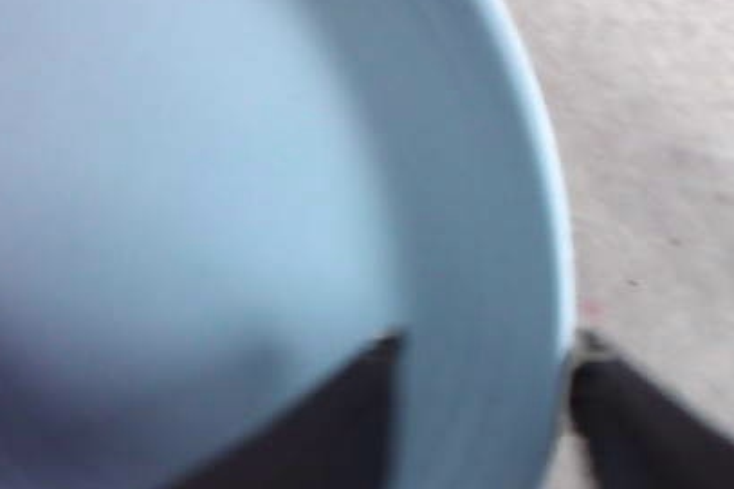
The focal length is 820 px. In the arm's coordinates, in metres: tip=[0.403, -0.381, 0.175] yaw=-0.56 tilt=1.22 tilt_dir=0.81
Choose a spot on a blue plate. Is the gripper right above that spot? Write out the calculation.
Blue plate: pixel (170, 121)
Where the gripper would land: (422, 430)
Gap right in the picture ≈ -0.060 m
Gap up in the picture ≈ 0.056 m
Picture right, in the arm's axes = (cos(yaw), sin(yaw)) = (cos(-0.56), sin(-0.56)) = (0.847, -0.531)
Picture up, in the arm's axes = (-sin(yaw), cos(yaw)) = (0.531, 0.847)
Move = gap right × picture right + gap up × picture up = -0.060 × (0.847, -0.531) + 0.056 × (0.531, 0.847) = (-0.021, 0.079) m
Target = tip + move = (0.403, -0.381) + (-0.021, 0.079) = (0.382, -0.302) m
Distance to move = √((-0.021)² + 0.079²) = 0.082 m
Lined up (within 0.02 m)? 0.082 ≥ 0.02, so no
